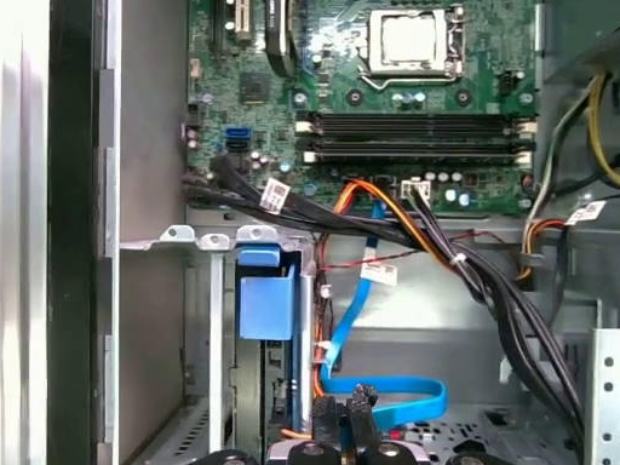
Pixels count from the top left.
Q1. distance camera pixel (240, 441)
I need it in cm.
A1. 20.7 centimeters

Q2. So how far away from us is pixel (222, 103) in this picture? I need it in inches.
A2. 13.4 inches

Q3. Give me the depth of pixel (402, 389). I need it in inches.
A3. 9.2 inches

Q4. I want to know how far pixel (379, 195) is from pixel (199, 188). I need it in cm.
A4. 11.1 centimeters

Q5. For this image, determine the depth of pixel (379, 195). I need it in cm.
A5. 29.3 centimeters

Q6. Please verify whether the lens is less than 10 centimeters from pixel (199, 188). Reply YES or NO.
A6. NO

